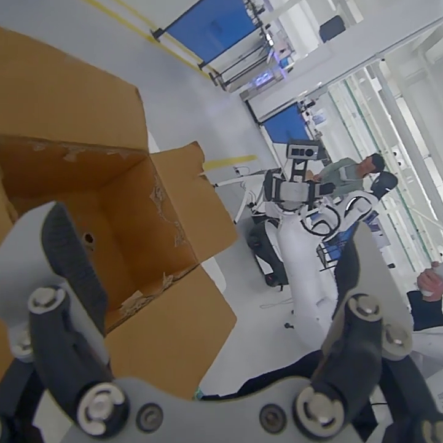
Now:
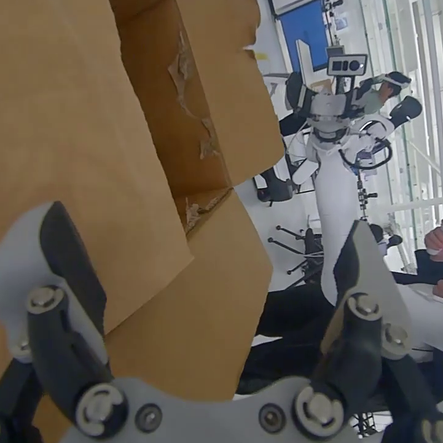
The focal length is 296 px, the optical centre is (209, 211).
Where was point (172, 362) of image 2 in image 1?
[148, 358]
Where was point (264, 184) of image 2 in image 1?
[270, 269]
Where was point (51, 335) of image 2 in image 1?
on the gripper
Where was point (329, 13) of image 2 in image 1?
[305, 113]
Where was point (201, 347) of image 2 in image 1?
[169, 356]
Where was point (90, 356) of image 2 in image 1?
on the gripper
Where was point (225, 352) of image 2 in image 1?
[188, 364]
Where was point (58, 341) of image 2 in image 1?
on the gripper
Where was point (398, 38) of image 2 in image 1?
[372, 122]
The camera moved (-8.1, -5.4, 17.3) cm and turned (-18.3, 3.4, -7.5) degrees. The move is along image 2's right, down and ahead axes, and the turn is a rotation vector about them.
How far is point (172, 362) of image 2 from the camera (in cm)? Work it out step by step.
Match in image 1: (148, 358)
Lens distortion: small
Without the rotation = (148, 358) rotated by (18.3, -3.4, 7.5) degrees = (124, 245)
Shift in y = 245 - 362 = -117 px
Pixels from centre = 245 - 211 = 34 px
Depth = (focal length · move down - pixels from centre · move ahead) / shift = (296 · (-5.4) - 34 · 17.3) / (-117) = (-1598.4 - 588.2) / (-117) = -2186.6 / (-117) = 18.7 cm
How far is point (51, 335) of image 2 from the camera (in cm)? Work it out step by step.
Match in image 1: it moves with the camera, so can't triangulate
Estimated depth ≈ 7.3 cm
